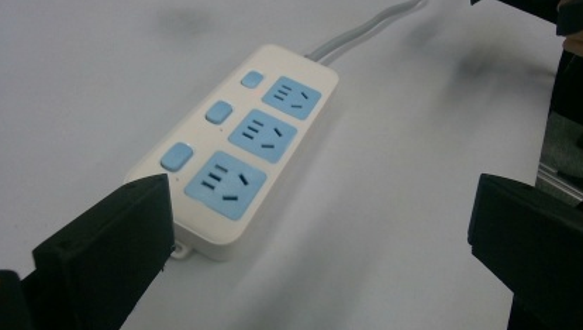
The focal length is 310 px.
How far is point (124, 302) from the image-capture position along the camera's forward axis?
66mm

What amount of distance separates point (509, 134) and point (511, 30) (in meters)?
0.219

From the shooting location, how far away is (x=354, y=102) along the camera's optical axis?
27.1cm

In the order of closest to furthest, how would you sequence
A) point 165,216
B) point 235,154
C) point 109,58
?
point 165,216, point 235,154, point 109,58

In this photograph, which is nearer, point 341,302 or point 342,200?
point 341,302

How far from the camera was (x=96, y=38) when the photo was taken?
266mm

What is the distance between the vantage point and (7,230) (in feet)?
0.546

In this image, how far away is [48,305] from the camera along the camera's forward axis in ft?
0.174

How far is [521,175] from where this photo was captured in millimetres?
252

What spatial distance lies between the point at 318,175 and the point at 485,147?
0.158 meters

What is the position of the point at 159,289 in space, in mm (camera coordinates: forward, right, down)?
(160, -69, 65)

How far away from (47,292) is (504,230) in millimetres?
97

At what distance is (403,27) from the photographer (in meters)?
0.362

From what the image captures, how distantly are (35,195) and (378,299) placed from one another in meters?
0.209

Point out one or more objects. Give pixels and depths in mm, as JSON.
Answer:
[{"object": "strip", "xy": [241, 148], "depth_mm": 185}]

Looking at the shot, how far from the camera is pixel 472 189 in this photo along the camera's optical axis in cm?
23.4

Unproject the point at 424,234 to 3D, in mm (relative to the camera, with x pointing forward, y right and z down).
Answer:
(204, 89, 47)

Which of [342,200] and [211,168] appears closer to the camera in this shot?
[211,168]
